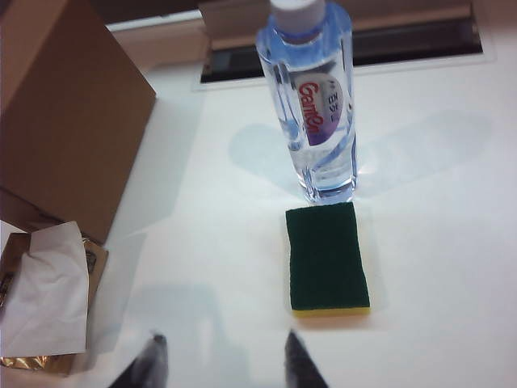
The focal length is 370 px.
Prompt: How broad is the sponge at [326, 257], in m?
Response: Best guess: 0.07m.

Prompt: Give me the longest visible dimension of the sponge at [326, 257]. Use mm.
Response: That's around 103mm.

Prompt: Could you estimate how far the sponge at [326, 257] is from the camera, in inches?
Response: I'd say 14in.

